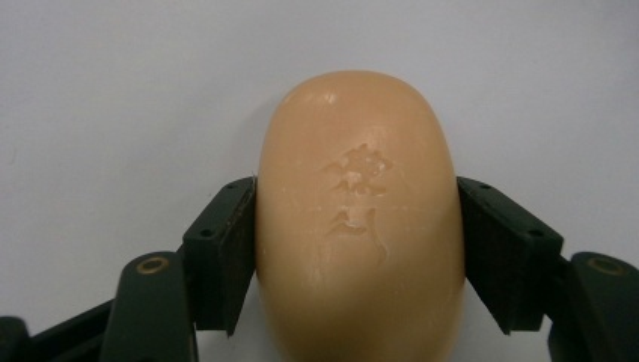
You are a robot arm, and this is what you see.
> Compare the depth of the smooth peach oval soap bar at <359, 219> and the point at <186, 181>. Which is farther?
the point at <186, 181>
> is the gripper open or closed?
it's closed on an object, with the fingers held apart by it.
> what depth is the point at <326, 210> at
0.076 m
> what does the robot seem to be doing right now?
gripping and holding an object
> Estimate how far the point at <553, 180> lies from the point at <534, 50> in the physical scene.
0.058 m
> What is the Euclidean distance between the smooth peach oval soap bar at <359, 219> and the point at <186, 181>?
0.076 m
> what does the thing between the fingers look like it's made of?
soap, or something smooth and waxy
